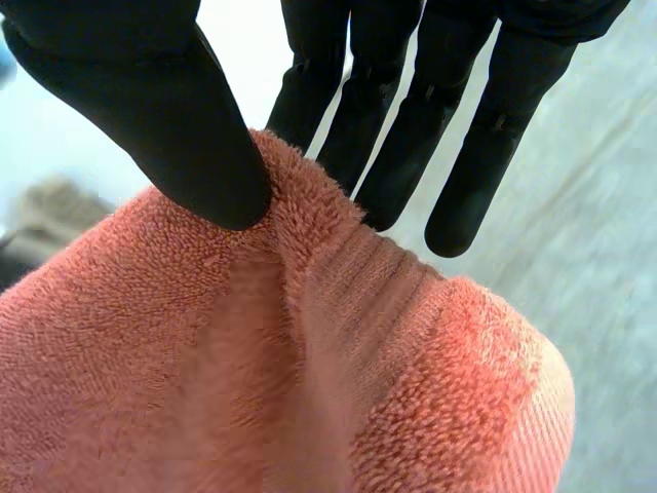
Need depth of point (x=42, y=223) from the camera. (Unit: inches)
26.5
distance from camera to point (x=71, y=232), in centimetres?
70.0
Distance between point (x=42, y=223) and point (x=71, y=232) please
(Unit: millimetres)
44
